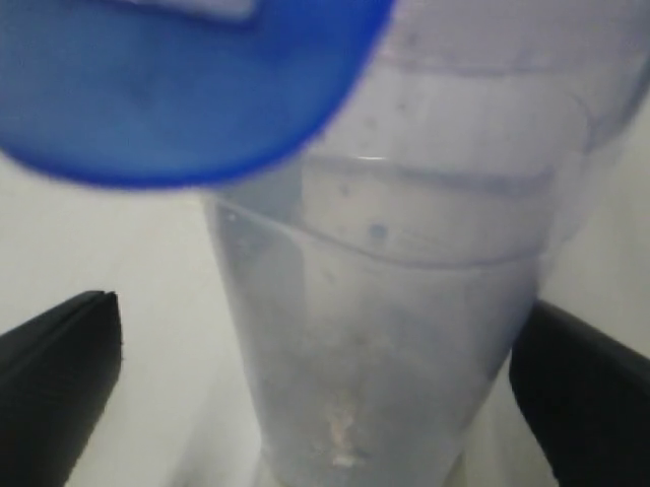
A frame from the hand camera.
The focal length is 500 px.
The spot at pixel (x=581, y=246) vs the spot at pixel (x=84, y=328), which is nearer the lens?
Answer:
The spot at pixel (x=84, y=328)
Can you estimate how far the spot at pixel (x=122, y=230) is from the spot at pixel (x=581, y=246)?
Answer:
9 inches
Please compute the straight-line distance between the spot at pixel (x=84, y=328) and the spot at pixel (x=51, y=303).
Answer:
5 inches
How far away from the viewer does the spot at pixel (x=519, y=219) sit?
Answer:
10 inches
